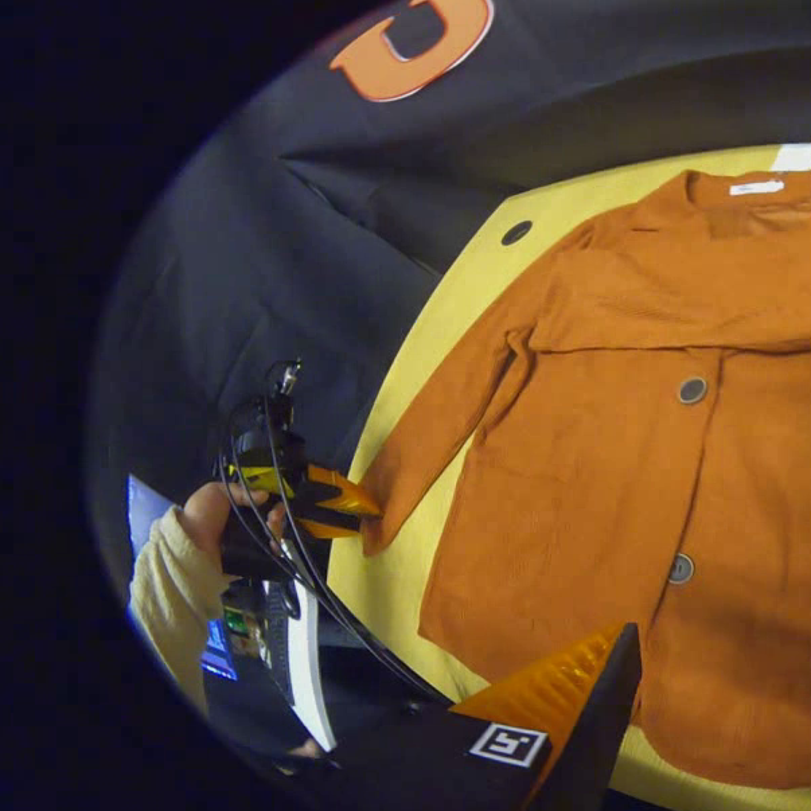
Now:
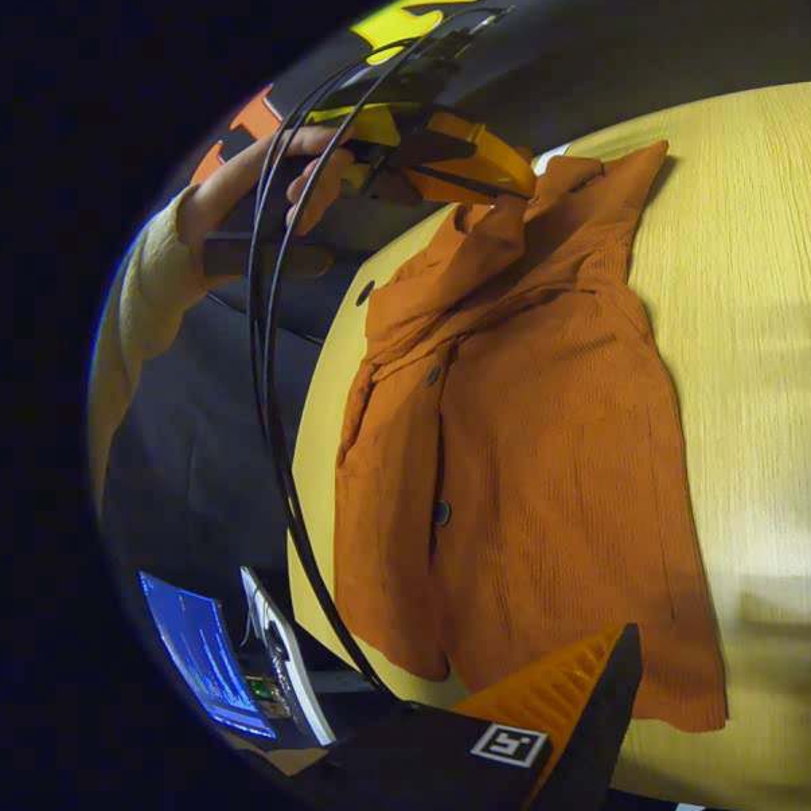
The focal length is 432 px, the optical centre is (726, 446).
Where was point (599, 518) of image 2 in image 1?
out of view
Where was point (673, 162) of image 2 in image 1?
out of view
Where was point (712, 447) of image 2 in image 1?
out of view
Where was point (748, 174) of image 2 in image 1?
out of view
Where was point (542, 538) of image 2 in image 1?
out of view
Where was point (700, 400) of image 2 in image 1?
out of view
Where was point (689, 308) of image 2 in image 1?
out of view
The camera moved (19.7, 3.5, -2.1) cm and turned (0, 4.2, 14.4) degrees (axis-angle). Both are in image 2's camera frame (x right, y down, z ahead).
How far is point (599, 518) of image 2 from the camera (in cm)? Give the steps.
Match in image 1: out of view, so can't triangulate
Estimated depth ≈ 24.4 cm
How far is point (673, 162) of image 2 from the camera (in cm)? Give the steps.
Match in image 1: out of view, so can't triangulate
Estimated depth ≈ 33.9 cm
